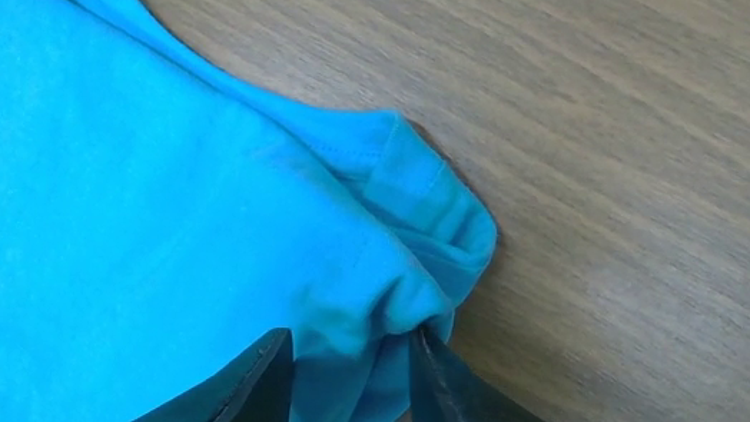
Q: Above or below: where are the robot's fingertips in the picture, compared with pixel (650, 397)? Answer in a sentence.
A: The robot's fingertips appear above pixel (650, 397) in the picture.
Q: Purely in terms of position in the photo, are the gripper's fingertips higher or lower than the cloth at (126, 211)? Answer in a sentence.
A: The gripper's fingertips are lower in the photo.
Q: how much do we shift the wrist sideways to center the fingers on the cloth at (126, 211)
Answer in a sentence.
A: The horizontal offset in the image from the tool tip to the cloth is 7.9 cm to the left.
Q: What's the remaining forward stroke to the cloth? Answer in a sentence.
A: In the pointing direction, the distance still to close between the jaws and the cloth is 6.0 cm.
